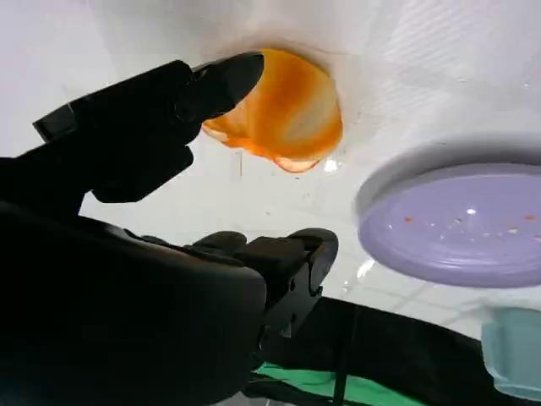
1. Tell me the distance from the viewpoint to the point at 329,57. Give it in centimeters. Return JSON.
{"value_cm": 20.1}
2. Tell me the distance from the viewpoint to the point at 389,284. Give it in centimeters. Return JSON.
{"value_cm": 43.7}
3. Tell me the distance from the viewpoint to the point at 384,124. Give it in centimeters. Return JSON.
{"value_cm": 22.9}
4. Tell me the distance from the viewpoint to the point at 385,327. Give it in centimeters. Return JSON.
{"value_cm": 77.2}
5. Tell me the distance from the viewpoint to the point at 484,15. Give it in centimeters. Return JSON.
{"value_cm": 16.2}
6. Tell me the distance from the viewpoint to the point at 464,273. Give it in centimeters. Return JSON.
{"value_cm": 34.6}
